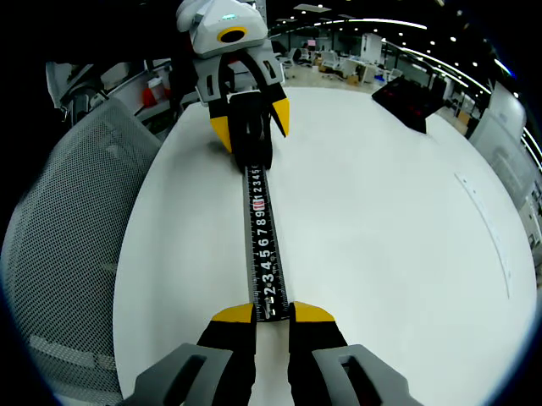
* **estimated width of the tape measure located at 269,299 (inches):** 0.9
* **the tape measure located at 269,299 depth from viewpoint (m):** 0.117
